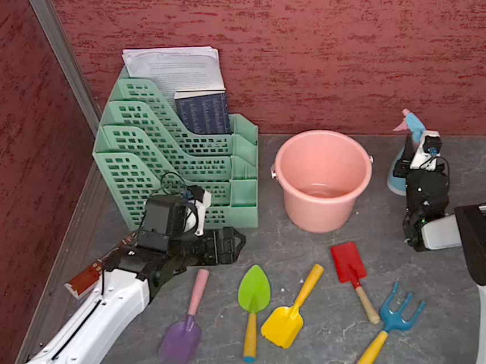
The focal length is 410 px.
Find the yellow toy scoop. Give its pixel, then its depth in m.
(282, 326), 0.869 m
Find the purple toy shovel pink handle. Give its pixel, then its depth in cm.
(178, 342), 85.0 cm
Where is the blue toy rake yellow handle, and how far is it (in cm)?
(393, 322), 88.6 cm
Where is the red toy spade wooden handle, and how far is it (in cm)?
(351, 268), 96.2 cm
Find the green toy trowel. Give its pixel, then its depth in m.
(254, 287), 0.927 m
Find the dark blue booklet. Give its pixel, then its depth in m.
(204, 114), 1.100 m
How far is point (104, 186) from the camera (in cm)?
89.5
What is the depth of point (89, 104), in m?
1.15
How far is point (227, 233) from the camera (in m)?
0.75
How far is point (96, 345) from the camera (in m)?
0.48
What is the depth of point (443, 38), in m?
1.02
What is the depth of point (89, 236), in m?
1.04
